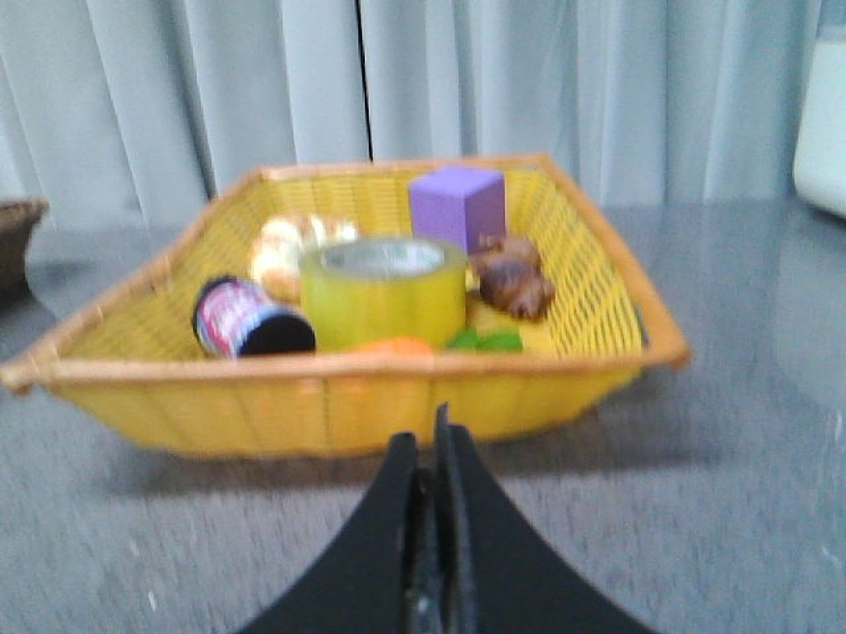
With the yellow basket at pixel <218, 412> as the destination, does the purple block at pixel <456, 201> travel closer to the camera or farther from the camera? closer
Should the purple block at pixel <456, 201> go down or up in the frame in order to reach the small printed bottle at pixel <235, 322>? down
Would reaching the tape require the gripper fingertips to move farther than 0.1m in a straight line? Answer yes or no. yes
Moving the tape toward the small printed bottle: is that a move to the left or to the right in this view? left
